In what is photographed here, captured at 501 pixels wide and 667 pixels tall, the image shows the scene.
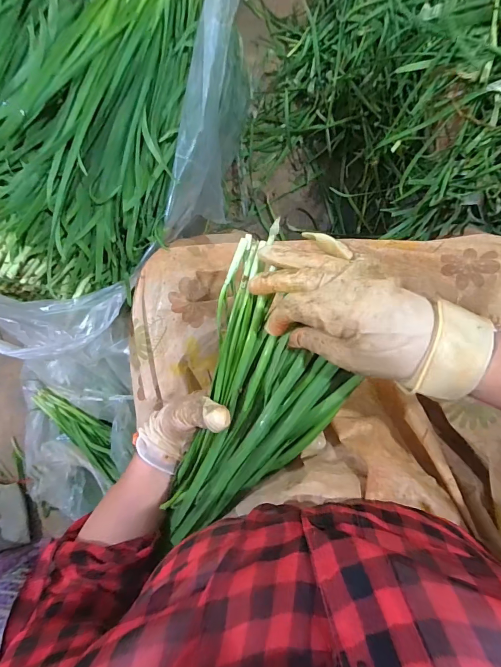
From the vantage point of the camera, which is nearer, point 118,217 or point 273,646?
point 273,646

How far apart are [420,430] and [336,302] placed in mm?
214

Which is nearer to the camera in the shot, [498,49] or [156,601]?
[156,601]

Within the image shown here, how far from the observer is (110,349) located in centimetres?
64.2

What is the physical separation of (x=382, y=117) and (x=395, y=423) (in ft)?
2.224

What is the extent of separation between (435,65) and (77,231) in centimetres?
56.5

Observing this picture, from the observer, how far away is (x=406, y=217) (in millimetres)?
617

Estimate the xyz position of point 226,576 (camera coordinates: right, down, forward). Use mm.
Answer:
(-13, 133, 190)

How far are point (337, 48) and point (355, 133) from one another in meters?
0.171

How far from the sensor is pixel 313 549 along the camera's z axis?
0.643ft

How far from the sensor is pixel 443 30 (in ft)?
1.680

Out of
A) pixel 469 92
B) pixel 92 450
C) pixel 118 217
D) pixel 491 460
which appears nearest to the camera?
pixel 491 460

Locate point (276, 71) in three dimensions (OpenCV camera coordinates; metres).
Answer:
(0.063, -0.631, 0.841)

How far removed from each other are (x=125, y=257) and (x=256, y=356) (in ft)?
0.902

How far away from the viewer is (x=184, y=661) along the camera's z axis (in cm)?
16.0

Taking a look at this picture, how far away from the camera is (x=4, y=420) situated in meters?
1.072

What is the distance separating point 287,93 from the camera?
31.39 inches

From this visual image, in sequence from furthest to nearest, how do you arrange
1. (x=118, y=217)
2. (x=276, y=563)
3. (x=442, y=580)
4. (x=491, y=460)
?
(x=118, y=217)
(x=491, y=460)
(x=276, y=563)
(x=442, y=580)

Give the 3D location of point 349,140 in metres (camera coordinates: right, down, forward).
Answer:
(0.223, -0.438, 0.790)

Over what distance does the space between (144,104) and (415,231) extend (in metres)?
0.460

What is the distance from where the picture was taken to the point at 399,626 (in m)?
0.165

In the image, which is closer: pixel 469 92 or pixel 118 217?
pixel 118 217

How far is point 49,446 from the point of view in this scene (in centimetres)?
71.0
